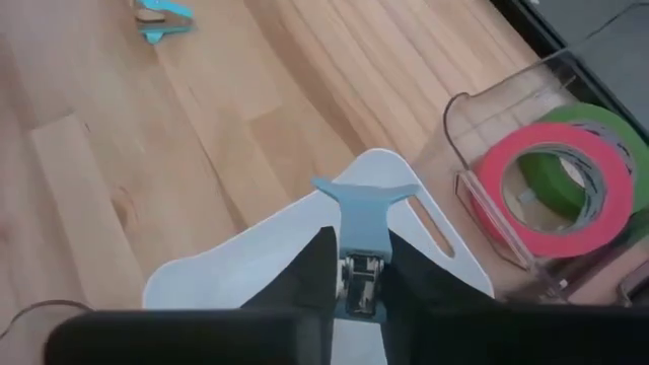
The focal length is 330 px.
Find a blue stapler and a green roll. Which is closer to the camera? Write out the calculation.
Blue stapler: at (163, 18), depth: about 33.9 cm
Green roll: at (560, 193), depth: about 30.4 cm
Compare the depths: 30.4 < 33.9
Closer: green roll
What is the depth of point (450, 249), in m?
0.237
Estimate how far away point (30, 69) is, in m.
0.324
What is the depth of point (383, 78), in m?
0.356
